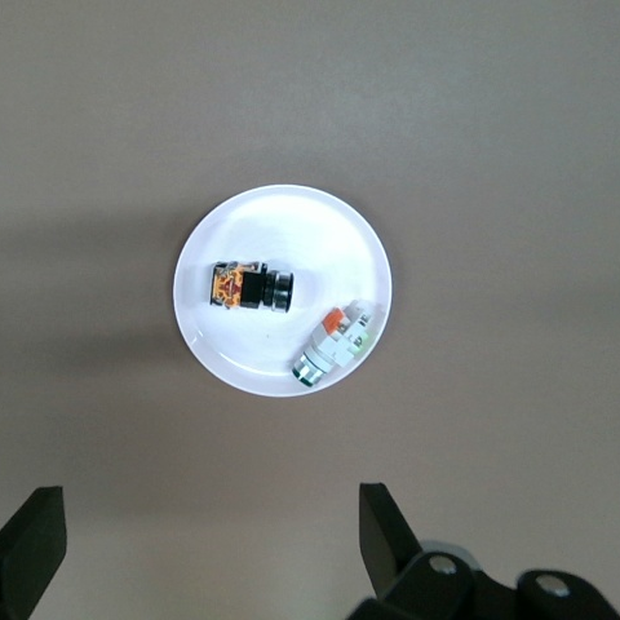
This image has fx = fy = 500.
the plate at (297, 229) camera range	0.42 m
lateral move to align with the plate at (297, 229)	0.06 m to the right
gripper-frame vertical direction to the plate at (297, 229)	up
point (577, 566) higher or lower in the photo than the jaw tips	lower
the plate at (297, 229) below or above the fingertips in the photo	above
